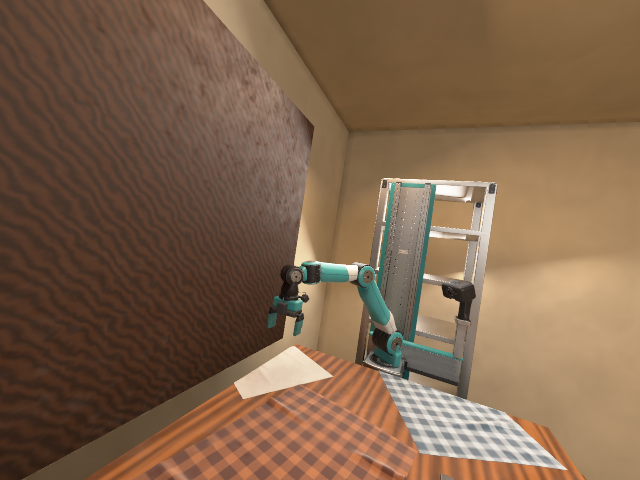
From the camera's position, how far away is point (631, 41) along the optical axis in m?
1.12

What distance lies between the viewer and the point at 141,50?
0.61m

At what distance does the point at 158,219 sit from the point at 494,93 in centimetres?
194.1

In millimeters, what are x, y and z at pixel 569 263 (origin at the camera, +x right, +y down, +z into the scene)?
(1677, 158, 1741)

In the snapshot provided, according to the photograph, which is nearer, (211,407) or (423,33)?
(211,407)

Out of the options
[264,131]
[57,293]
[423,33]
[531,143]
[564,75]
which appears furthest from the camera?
[531,143]

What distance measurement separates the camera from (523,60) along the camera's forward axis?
4.293ft

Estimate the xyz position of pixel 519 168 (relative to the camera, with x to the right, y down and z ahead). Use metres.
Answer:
(1.452, -0.520, 1.885)

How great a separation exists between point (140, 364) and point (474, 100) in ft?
7.14

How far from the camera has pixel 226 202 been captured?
913mm

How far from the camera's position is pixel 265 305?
1225 mm

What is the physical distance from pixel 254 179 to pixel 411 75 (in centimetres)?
120.1

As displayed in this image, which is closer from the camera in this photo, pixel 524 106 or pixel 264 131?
pixel 264 131

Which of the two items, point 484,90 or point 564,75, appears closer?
point 564,75

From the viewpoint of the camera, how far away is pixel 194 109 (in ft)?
2.47

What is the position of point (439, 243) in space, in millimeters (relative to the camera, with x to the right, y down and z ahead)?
(950, 28, 2060)

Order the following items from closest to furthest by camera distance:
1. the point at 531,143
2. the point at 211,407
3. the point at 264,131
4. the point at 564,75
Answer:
1. the point at 211,407
2. the point at 264,131
3. the point at 564,75
4. the point at 531,143

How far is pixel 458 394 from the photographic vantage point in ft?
3.91

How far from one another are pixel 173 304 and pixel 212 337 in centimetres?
23.4

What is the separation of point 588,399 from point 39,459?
2.62 metres

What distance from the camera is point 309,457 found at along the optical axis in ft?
1.95

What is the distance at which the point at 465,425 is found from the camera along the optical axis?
790mm

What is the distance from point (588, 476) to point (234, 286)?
2499 mm
